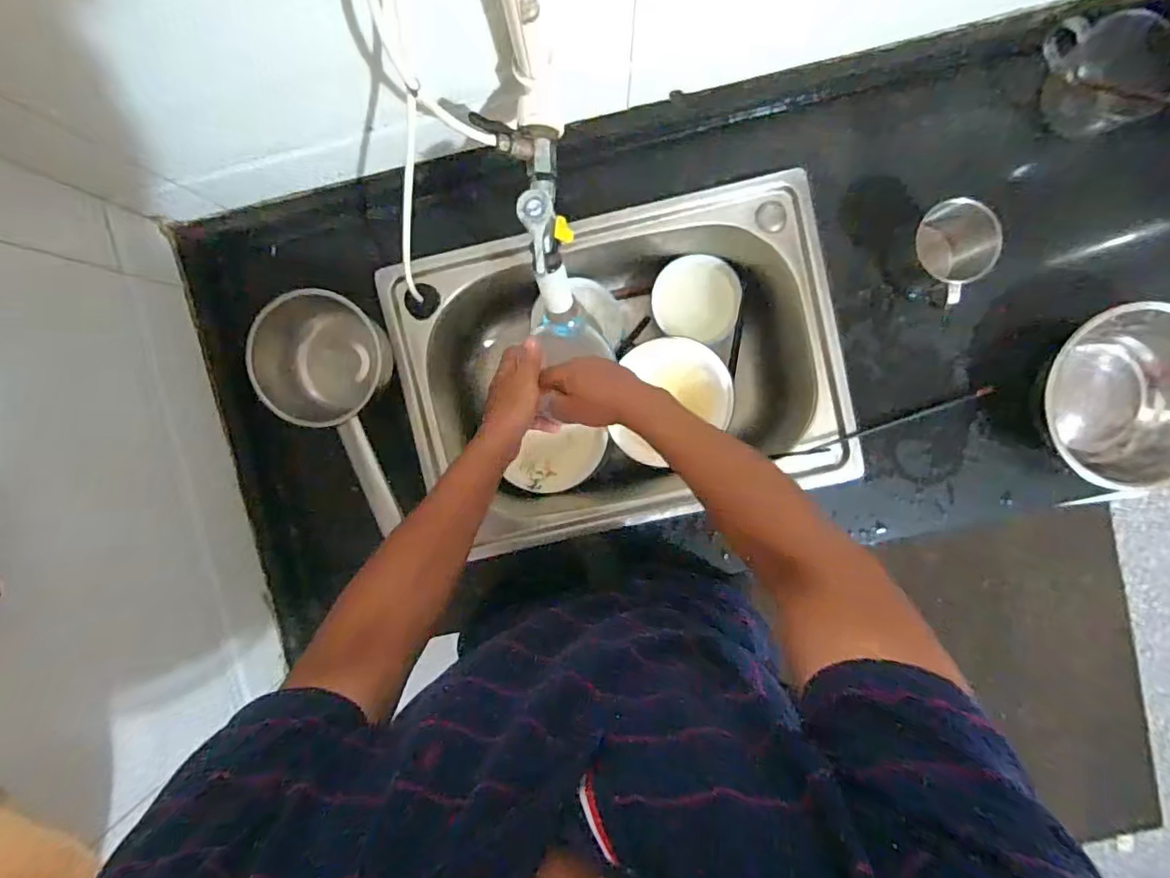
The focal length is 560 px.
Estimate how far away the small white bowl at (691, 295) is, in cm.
76.3
